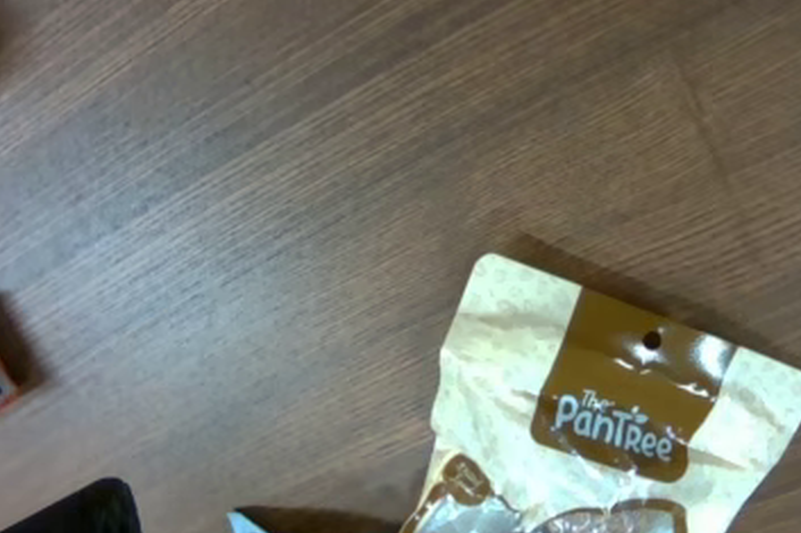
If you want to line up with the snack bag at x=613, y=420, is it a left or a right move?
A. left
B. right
B
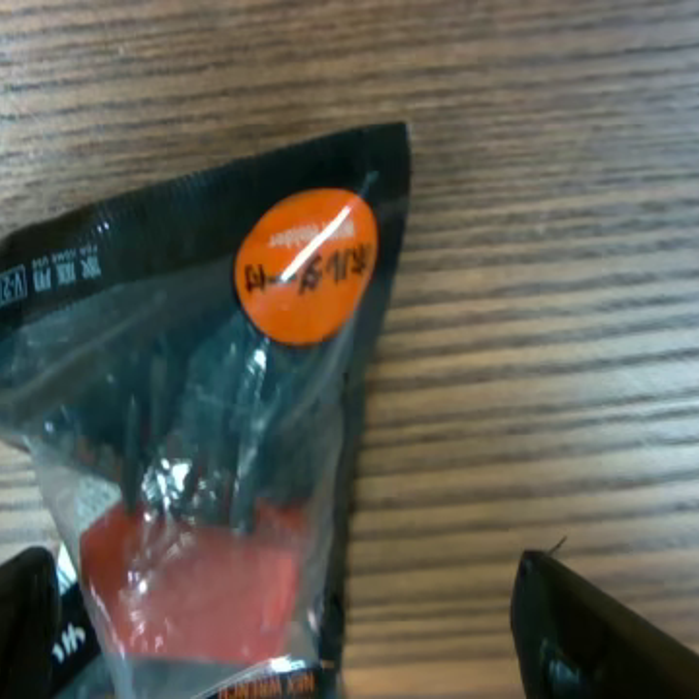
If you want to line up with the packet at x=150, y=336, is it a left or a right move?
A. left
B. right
A
